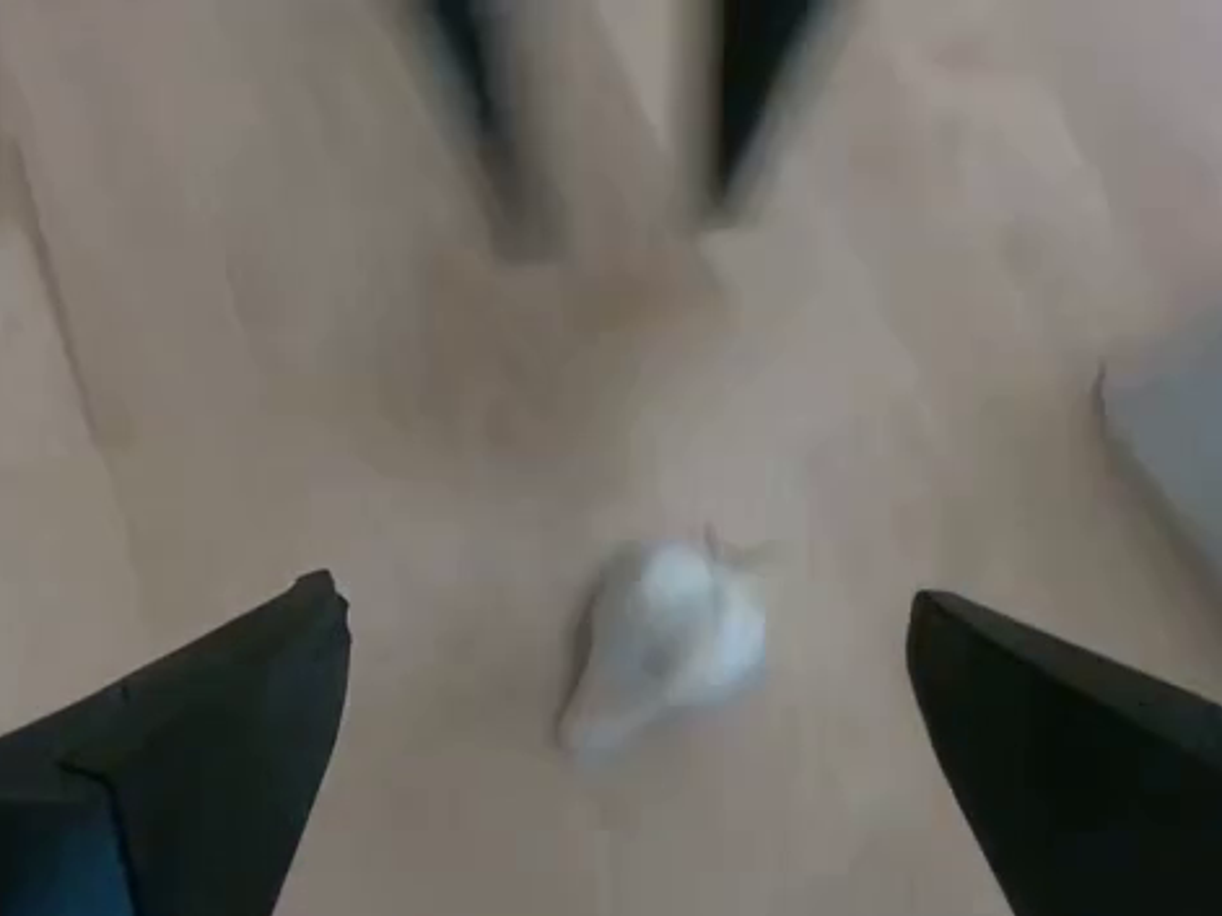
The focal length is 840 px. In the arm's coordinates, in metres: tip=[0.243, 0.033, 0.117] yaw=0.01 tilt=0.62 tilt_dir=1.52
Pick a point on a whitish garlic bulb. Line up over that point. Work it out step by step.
Whitish garlic bulb: pixel (675, 618)
Going straight down, the gripper lands at: (586, 659)
Gap right in the image ~ 0.020 m
Gap up in the image ~ 0.008 m
Image right, in the arm's axes = (cos(yaw), sin(yaw)) = (cos(0.01), sin(0.01)) = (1.000, 0.010)
Image up, in the arm's axes = (-sin(yaw), cos(yaw)) = (-0.010, 1.000)
Move = gap right * image right + gap up * image up = 0.020 * (1.000, 0.010) + 0.008 * (-0.010, 1.000) = (0.020, 0.008) m
Target = tip + move = (0.243, 0.033) + (0.020, 0.008) = (0.263, 0.041) m
Length of the move = sqrt(0.020**2 + 0.008**2) = 0.022 m
Lined up to begin with (within 0.02 m)? 0.022 >= 0.02, so no
